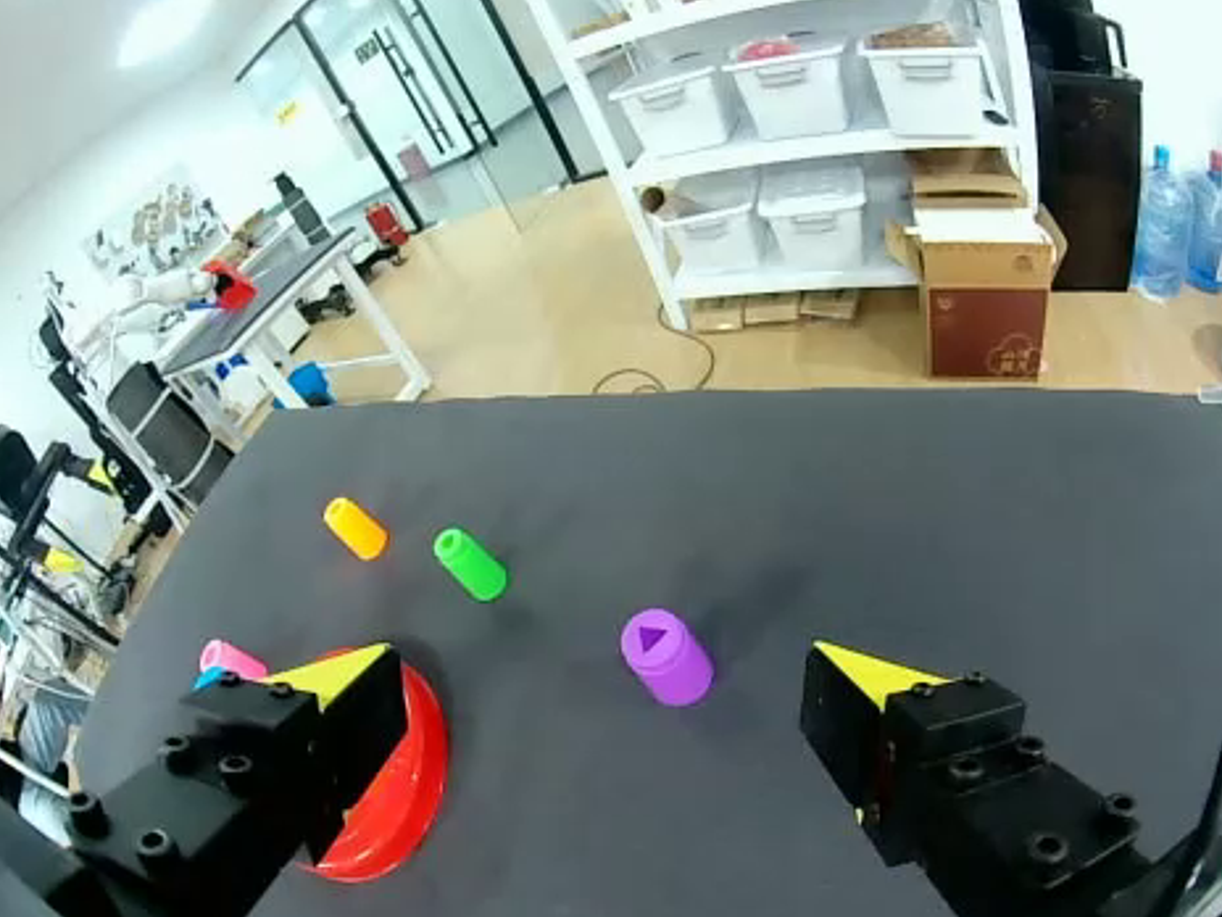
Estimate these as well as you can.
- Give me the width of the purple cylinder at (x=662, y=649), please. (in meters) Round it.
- 0.03 meters
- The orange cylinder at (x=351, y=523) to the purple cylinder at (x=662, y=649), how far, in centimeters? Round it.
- 32 centimeters
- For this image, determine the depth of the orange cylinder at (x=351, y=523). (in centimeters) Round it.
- 44 centimeters
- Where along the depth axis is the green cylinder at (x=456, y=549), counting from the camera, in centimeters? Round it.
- 35 centimeters
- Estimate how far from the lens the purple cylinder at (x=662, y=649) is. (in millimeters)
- 245 millimeters
